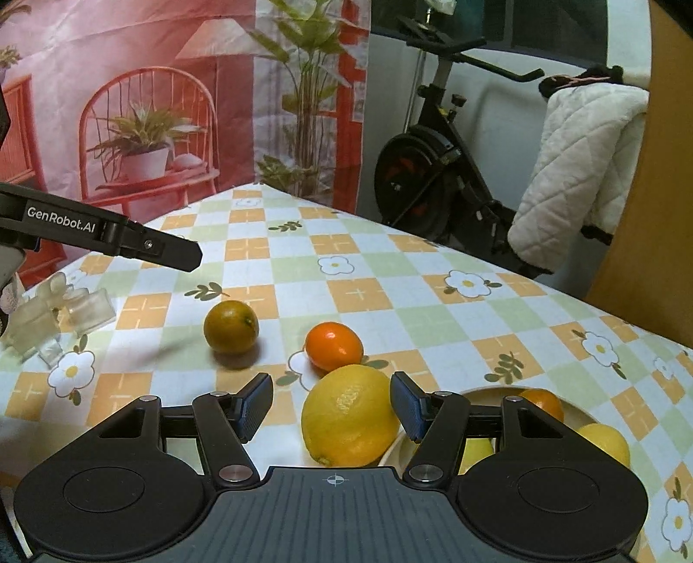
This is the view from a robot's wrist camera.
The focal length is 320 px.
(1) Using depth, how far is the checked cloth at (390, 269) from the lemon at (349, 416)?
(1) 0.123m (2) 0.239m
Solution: (2)
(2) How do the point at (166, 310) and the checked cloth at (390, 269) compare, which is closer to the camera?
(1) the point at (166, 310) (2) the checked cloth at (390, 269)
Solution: (1)
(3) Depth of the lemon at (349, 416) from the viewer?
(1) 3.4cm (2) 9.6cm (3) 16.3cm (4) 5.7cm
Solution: (3)
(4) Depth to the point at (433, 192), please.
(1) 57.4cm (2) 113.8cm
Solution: (2)
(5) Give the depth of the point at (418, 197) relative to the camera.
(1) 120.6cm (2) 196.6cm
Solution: (1)
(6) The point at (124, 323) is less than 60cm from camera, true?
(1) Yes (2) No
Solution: (1)
